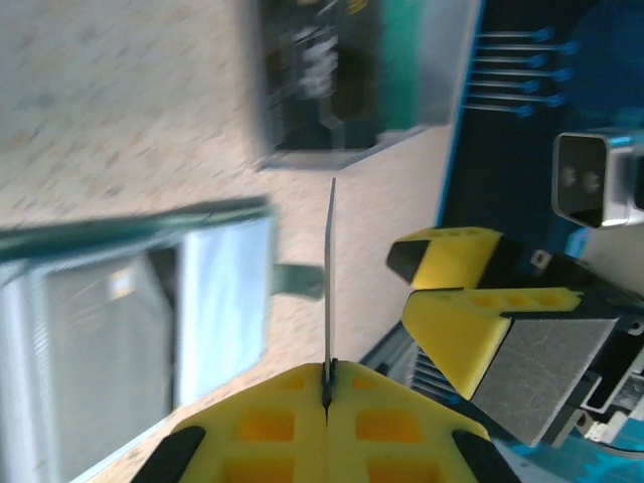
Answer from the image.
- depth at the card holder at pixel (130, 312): 154 mm
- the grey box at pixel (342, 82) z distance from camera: 194 mm
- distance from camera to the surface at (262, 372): 282 mm
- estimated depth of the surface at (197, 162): 186 mm
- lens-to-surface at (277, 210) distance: 252 mm
